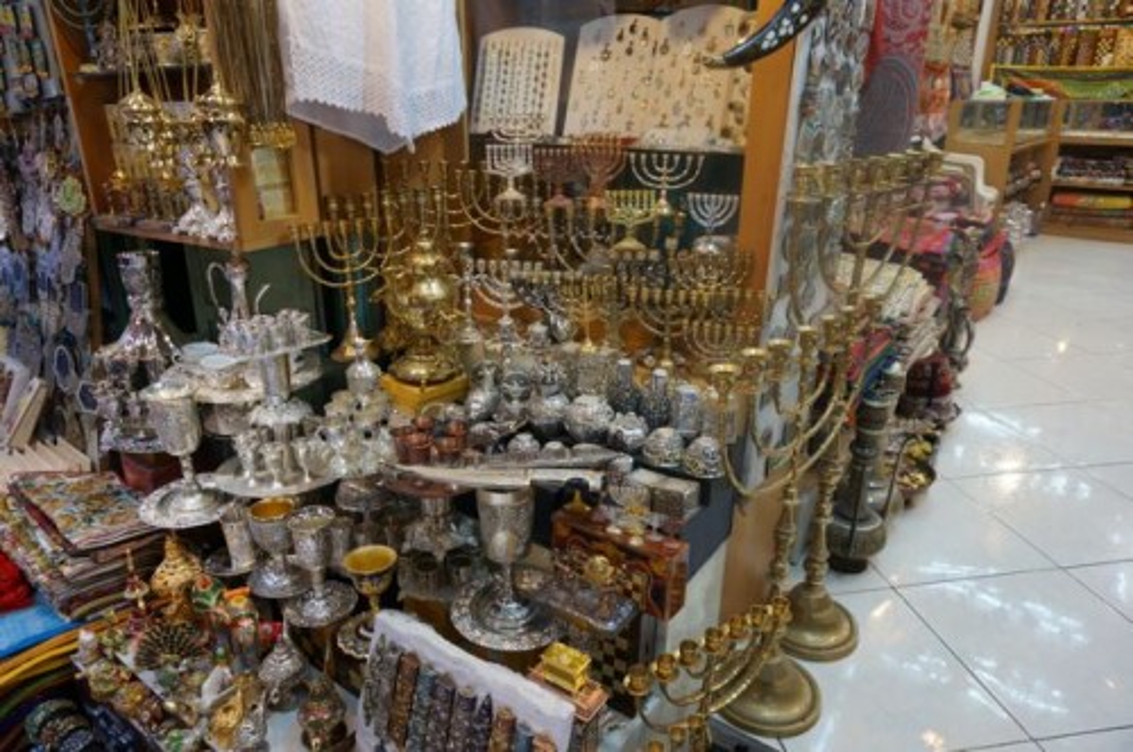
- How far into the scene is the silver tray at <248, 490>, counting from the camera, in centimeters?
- 156.4 cm
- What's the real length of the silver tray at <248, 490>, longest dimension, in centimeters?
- 22.7 cm
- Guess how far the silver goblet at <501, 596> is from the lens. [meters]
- 1.485 m
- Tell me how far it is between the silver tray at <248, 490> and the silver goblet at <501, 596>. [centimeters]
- 45.8 cm
